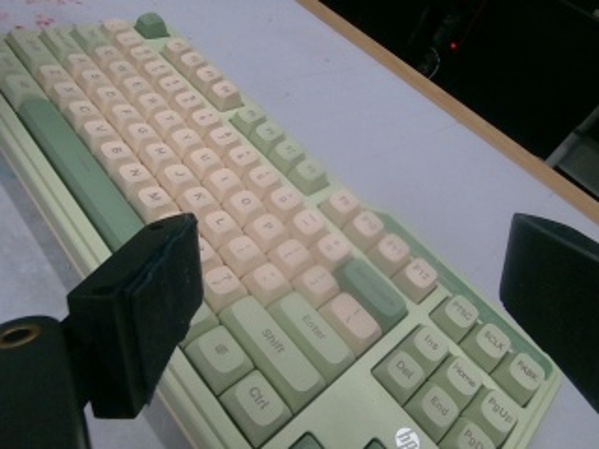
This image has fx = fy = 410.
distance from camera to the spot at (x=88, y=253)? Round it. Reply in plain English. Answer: Roughly 18cm from the viewpoint.
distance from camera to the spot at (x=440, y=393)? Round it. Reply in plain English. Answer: Roughly 17cm from the viewpoint.
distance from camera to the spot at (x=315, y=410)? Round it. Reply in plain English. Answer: Roughly 16cm from the viewpoint.
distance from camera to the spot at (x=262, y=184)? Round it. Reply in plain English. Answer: Roughly 22cm from the viewpoint.
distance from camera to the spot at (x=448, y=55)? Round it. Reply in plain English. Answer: Roughly 182cm from the viewpoint.
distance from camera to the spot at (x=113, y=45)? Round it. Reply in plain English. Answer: Roughly 28cm from the viewpoint.
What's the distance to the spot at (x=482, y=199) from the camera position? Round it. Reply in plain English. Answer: I'd estimate 34cm.
